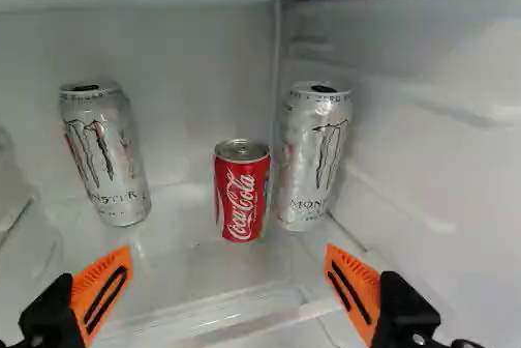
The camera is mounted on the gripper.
If you traced a finger across the picture starting from its right side, would it hit the red can near (242, 161) after the silver can near (95, 109)? No.
Tap the red can near (242, 161) on its left side, camera view. Does the red can near (242, 161) end up farther or closer, relative to the silver can near (95, 109)? Farther.
